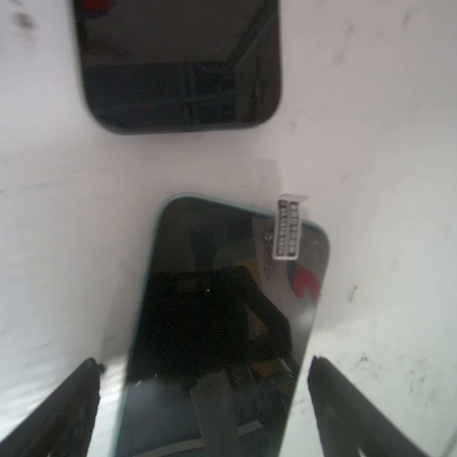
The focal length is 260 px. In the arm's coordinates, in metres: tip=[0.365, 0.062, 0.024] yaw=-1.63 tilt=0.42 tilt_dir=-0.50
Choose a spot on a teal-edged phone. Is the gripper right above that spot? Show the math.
Teal-edged phone: at (223, 300)
Where the gripper would land: (201, 358)
Offset right in the image ≈ 0.009 m
Offset up in the image ≈ 0.022 m
Image right, in the arm's axes = (cos(yaw), sin(yaw)) = (cos(-1.63), sin(-1.63)) = (-0.059, -0.998)
Image up, in the arm's axes = (-sin(yaw), cos(yaw)) = (0.998, -0.059)
Move = offset right · image right + offset up · image up = 0.009 · (-0.059, -0.998) + 0.022 · (0.998, -0.059) = (0.021, -0.010) m
New position = tip + move = (0.365, 0.062) + (0.021, -0.010) = (0.386, 0.052) m
Distance to move = √(0.021² + (-0.010)²) = 0.023 m
Lined up (within 0.02 m)? 0.023 ≥ 0.02, so no
